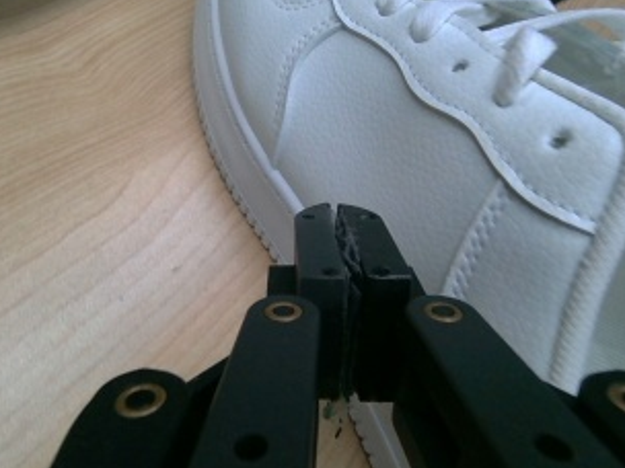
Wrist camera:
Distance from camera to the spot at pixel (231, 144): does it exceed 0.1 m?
yes

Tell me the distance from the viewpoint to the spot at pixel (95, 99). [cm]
16.2

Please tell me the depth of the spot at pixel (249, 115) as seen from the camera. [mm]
140

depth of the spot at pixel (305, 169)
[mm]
125

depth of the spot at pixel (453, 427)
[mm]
60

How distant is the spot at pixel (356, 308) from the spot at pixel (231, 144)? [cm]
9.1

